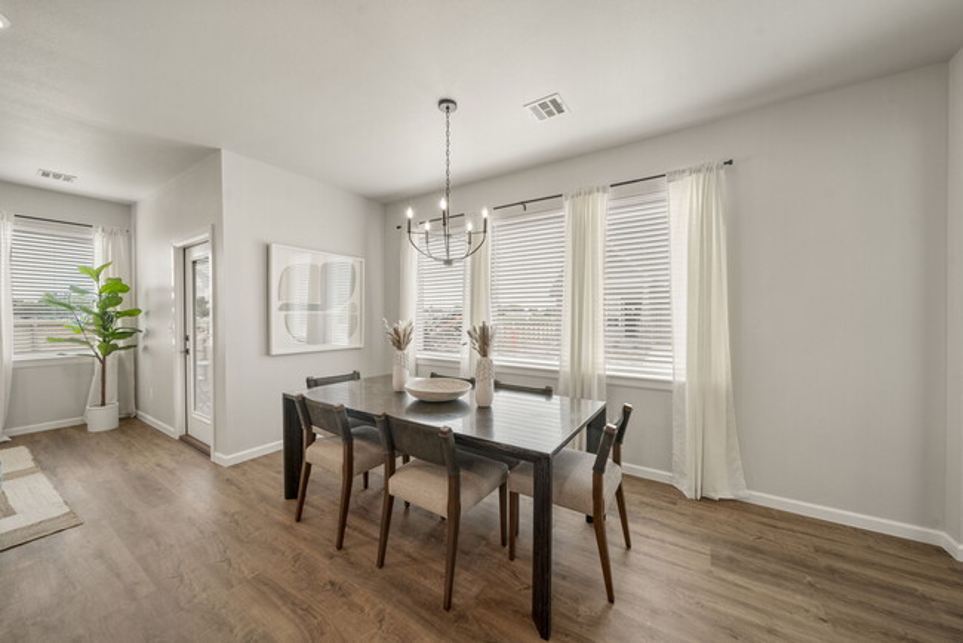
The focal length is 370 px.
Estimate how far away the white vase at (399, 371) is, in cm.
273.2
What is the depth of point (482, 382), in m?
2.31
